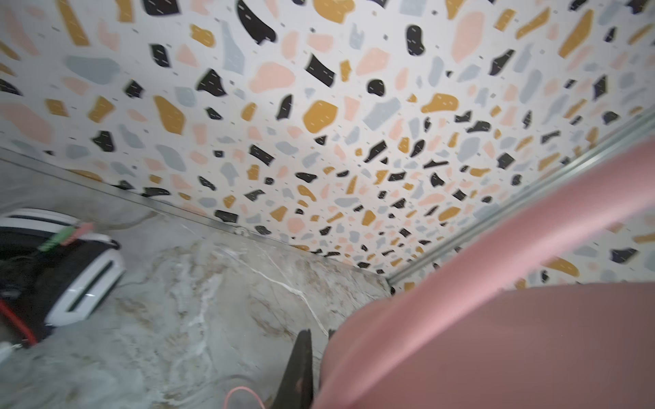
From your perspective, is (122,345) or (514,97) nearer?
(122,345)

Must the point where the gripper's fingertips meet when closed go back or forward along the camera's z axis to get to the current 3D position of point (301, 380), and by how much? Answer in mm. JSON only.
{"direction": "back", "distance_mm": 26}

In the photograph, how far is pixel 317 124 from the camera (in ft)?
1.437

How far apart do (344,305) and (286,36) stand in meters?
0.598

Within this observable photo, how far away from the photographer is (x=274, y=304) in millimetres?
523

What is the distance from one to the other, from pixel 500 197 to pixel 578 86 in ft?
0.950

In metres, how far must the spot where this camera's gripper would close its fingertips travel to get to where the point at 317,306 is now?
0.532

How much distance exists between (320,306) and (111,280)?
17.08 inches

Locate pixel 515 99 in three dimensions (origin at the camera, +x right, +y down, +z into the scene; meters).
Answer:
(0.389, -0.219, 0.465)

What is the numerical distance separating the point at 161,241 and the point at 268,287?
0.236m

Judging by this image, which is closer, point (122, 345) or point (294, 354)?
point (294, 354)

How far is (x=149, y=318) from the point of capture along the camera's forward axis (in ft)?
1.203

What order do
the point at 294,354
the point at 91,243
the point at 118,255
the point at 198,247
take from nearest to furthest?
the point at 294,354 < the point at 91,243 < the point at 118,255 < the point at 198,247

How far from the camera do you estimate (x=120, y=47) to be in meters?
0.313

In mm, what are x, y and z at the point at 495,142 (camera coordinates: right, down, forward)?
(400, -157, 535)

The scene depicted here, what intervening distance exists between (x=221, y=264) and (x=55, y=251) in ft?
0.817

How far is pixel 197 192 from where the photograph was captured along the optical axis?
1.664 ft

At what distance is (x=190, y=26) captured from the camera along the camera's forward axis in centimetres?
30.9

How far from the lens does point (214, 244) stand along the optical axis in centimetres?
51.1

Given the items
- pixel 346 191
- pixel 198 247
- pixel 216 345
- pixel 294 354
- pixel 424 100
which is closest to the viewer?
pixel 294 354

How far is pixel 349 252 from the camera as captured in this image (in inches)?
30.28

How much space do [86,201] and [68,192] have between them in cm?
2.8

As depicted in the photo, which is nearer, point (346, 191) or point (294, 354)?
point (294, 354)

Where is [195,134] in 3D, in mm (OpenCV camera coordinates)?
(-231, -136, 415)

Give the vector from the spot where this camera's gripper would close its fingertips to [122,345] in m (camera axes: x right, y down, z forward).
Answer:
(-0.288, 0.124, 0.237)

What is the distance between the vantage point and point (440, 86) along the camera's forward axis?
422mm

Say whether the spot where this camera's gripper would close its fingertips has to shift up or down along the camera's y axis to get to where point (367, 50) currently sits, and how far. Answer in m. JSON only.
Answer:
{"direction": "up", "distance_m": 0.294}
